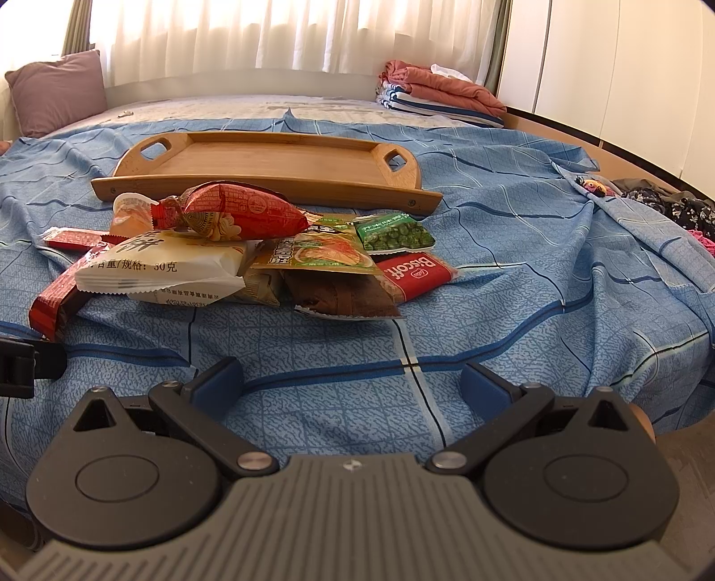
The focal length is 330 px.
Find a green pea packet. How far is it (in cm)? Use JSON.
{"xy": [396, 233], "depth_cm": 23.0}
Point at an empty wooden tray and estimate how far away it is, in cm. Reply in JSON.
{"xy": [268, 161], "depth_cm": 40.4}
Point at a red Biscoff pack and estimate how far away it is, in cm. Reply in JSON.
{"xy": [416, 273], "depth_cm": 20.7}
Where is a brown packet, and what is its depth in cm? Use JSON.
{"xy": [344, 297], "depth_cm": 16.3}
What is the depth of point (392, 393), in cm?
14.0
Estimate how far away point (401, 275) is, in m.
0.203
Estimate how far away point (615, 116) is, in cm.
75.4
